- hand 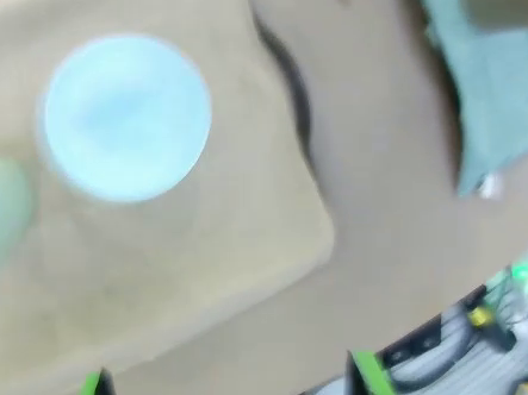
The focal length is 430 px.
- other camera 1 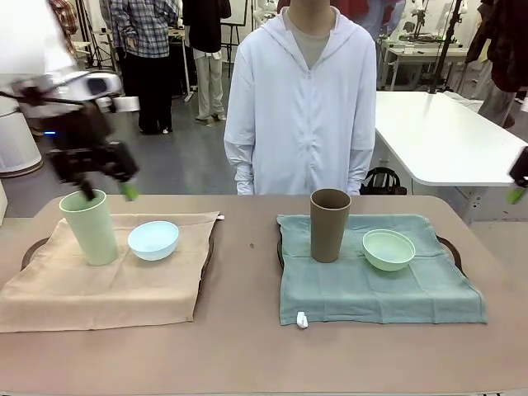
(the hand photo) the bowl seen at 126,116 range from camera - 28.6 centimeters
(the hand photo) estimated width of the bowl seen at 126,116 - 11.6 centimeters
